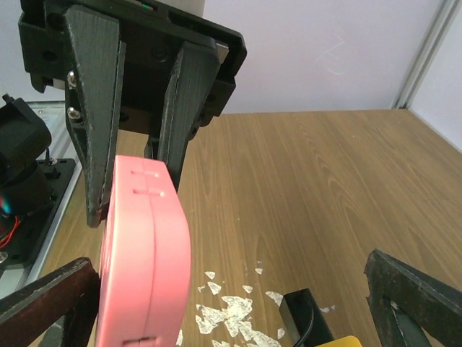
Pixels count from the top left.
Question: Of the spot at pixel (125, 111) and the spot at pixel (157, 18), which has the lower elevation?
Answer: The spot at pixel (125, 111).

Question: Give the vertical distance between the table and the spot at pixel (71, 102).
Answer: Approx. 24.7 centimetres.

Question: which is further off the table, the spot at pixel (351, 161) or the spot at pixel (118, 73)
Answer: The spot at pixel (118, 73).

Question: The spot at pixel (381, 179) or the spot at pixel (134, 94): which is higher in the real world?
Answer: The spot at pixel (134, 94).

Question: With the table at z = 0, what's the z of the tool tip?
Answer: Approx. 22.3 centimetres.

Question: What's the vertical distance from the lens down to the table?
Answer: Approx. 31.1 centimetres.

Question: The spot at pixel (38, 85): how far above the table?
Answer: Approx. 24.4 centimetres.

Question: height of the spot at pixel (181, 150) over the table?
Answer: Approx. 24.3 centimetres.

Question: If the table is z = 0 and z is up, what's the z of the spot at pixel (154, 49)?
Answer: Approx. 26.8 centimetres.

